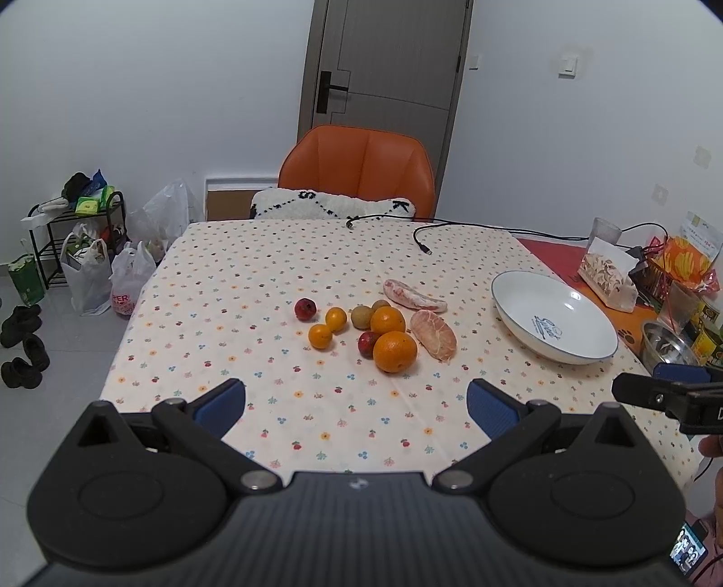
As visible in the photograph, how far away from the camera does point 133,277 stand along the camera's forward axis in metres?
1.25

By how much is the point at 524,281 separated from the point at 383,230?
288mm

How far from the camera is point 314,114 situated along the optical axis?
1556 millimetres

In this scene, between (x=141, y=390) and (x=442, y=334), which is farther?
(x=442, y=334)

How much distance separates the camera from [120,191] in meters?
1.47

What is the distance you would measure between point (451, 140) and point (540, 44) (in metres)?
0.86

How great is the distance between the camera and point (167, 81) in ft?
4.04

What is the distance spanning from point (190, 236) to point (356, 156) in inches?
25.44

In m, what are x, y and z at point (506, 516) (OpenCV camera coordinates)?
(0.026, 0.038, 0.046)

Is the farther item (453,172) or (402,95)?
(453,172)

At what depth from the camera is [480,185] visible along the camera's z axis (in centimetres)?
156.7

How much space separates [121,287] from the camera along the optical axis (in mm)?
1247

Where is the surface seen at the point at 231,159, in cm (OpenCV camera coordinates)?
(-67.4, -75.8, 158.4)

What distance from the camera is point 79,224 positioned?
4.274ft

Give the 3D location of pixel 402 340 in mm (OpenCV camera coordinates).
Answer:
(42, 37, 316)

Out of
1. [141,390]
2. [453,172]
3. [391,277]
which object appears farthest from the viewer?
[453,172]

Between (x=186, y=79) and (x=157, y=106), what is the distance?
0.21m

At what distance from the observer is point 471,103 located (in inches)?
60.15

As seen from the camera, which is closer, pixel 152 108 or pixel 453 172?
pixel 152 108

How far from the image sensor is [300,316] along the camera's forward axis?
1.225 ft

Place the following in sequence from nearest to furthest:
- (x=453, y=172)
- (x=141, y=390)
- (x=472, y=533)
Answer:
(x=472, y=533) < (x=141, y=390) < (x=453, y=172)

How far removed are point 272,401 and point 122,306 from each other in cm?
145.6

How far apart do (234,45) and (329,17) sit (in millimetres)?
503
